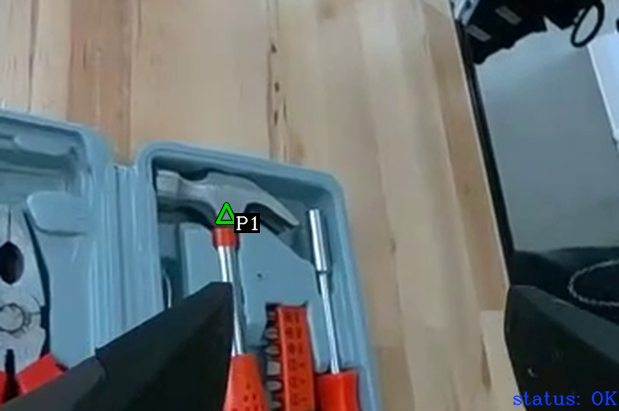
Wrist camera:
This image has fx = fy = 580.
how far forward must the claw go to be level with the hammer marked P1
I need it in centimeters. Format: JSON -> {"value_cm": 14.6}
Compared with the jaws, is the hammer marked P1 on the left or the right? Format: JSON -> {"value": "left"}
